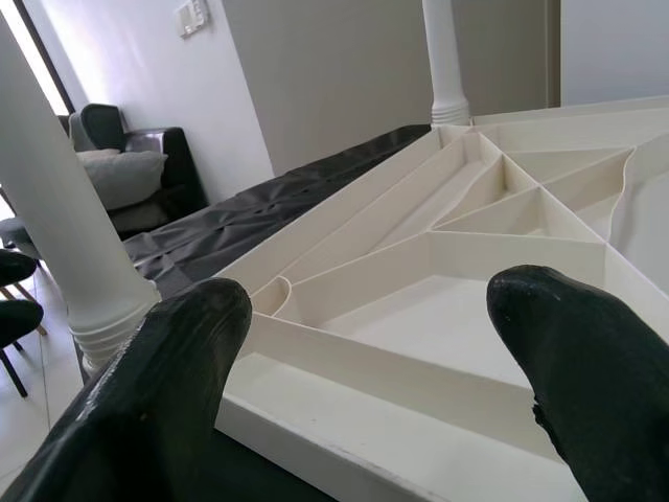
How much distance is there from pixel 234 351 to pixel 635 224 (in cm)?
26.3

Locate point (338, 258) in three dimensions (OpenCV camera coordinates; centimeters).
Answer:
(0.4, 1.0, 28.9)

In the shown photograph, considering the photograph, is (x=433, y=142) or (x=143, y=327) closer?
(x=143, y=327)

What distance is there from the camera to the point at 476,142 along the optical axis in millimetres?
439

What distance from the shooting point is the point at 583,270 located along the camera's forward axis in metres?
0.21

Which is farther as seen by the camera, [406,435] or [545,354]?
[406,435]

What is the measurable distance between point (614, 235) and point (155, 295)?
26.5cm

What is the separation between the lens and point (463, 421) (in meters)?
0.15

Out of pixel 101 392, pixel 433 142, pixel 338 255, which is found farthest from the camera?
pixel 433 142

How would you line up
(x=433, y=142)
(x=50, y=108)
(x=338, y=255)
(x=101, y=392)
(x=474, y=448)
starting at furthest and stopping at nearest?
(x=433, y=142), (x=338, y=255), (x=50, y=108), (x=474, y=448), (x=101, y=392)

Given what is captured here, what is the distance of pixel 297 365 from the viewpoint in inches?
8.04

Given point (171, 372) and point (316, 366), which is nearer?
point (171, 372)

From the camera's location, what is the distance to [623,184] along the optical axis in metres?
0.28

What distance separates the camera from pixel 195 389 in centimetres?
7.0

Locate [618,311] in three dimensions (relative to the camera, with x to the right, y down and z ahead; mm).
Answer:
(48, 11, 71)

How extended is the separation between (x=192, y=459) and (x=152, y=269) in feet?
1.29

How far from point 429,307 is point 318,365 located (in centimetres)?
7.4

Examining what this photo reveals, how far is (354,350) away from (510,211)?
6.02 inches

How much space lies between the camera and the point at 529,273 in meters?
0.09

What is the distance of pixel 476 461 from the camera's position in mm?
142

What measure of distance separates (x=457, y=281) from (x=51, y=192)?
0.710ft

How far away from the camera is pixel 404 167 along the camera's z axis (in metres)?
0.40

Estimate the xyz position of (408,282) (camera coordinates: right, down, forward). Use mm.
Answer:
(46, 24, 260)
